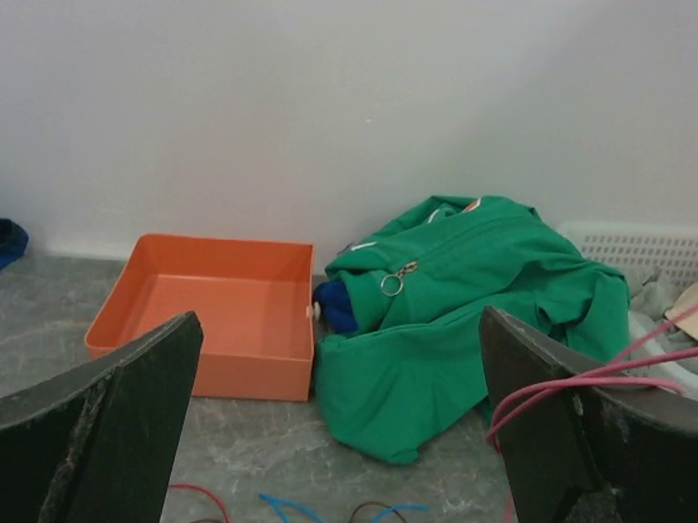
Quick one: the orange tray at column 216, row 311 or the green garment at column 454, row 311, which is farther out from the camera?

The orange tray.

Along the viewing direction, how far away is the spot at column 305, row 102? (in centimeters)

About 54.3 cm.

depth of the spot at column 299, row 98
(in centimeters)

About 54.1 cm.

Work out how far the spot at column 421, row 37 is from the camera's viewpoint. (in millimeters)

About 509 mm.

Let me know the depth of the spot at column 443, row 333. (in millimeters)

About 426 mm.

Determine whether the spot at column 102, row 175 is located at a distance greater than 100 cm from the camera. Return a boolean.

False

